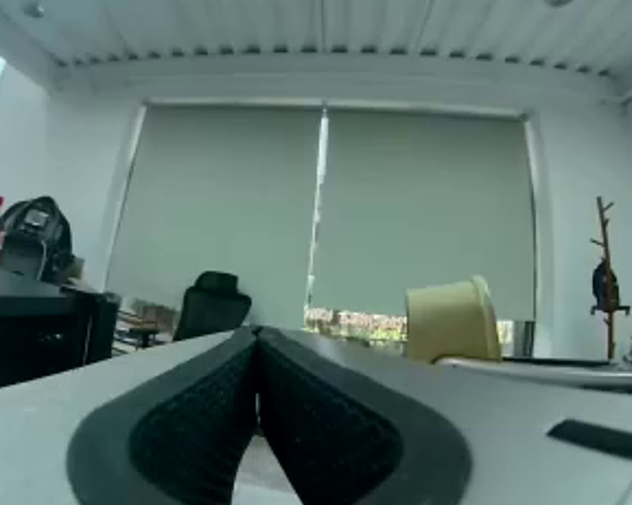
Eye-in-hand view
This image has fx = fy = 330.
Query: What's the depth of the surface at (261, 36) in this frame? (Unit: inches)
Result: 81.8 in
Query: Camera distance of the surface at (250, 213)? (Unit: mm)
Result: 2461 mm
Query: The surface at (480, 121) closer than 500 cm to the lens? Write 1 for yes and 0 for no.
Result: 1
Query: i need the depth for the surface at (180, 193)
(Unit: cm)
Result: 246.1 cm
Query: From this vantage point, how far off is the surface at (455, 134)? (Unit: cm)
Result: 248.5 cm
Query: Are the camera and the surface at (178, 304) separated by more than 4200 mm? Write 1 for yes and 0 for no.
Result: 0
